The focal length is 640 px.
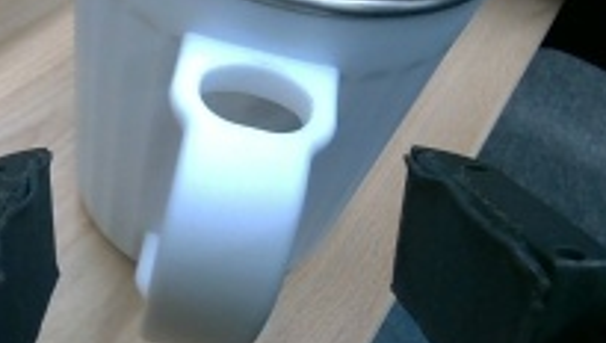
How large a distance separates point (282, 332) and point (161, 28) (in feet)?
0.31

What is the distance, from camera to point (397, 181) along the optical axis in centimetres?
22.6

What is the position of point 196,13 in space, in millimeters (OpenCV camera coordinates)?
(-18, -27, 110)

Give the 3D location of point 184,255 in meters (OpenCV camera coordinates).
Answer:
(-0.018, 0.013, 0.095)

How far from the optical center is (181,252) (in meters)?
0.10

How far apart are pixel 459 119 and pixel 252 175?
0.17 metres

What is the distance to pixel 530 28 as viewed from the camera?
1.014ft

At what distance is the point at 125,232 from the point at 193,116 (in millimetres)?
76

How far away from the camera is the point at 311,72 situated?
11.3cm

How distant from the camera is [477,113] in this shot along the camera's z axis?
26.1 centimetres

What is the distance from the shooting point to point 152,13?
4.48 inches

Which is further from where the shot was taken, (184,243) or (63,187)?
(63,187)

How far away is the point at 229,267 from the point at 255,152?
1.8 centimetres

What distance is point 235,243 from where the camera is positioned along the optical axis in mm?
96

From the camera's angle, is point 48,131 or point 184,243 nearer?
point 184,243

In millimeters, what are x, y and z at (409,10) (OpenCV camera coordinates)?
(17, -27, 114)

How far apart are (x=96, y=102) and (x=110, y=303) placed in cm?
5.7

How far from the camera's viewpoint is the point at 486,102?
26.7cm

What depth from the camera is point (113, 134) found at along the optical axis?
142mm
